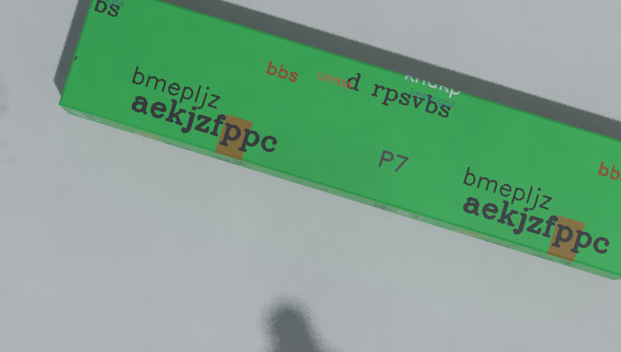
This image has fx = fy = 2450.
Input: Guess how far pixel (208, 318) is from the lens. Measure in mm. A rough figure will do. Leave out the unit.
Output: 899
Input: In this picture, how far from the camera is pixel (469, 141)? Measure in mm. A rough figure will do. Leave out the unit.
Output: 864
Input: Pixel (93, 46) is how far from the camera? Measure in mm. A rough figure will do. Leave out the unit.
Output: 866
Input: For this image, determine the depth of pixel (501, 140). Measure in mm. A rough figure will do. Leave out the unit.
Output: 864
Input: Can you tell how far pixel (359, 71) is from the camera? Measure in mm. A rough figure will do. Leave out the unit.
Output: 865
